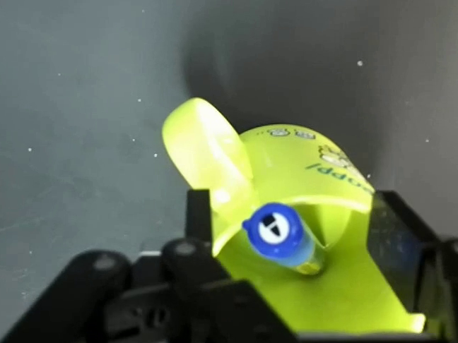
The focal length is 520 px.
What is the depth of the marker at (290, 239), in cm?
16.0
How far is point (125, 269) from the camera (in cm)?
11.5
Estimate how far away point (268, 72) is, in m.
0.25
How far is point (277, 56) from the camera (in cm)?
25.1
